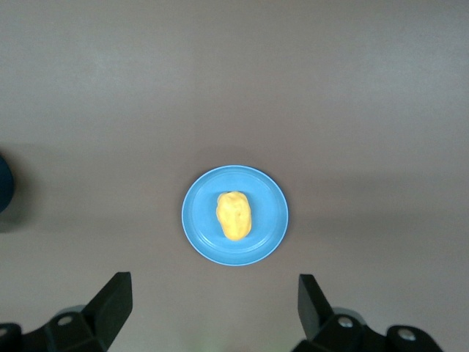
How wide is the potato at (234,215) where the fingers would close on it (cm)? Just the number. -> 6
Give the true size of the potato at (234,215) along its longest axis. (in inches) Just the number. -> 3
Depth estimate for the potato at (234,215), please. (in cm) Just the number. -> 49
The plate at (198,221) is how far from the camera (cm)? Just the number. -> 55
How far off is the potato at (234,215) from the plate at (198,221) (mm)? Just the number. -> 88
